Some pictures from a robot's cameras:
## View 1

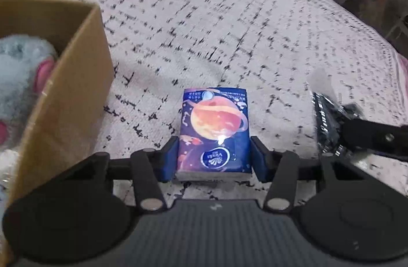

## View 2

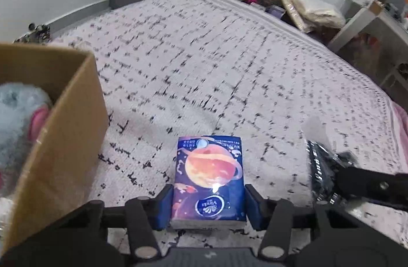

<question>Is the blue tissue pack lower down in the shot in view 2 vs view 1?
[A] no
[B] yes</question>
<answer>B</answer>
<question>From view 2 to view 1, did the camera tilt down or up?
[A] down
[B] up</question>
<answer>A</answer>
